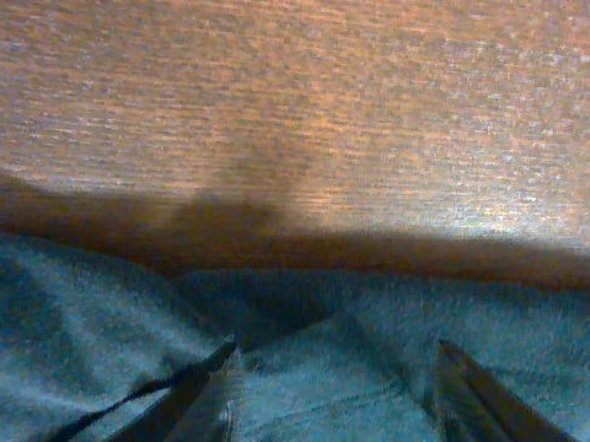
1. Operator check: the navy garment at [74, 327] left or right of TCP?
Looks like left.
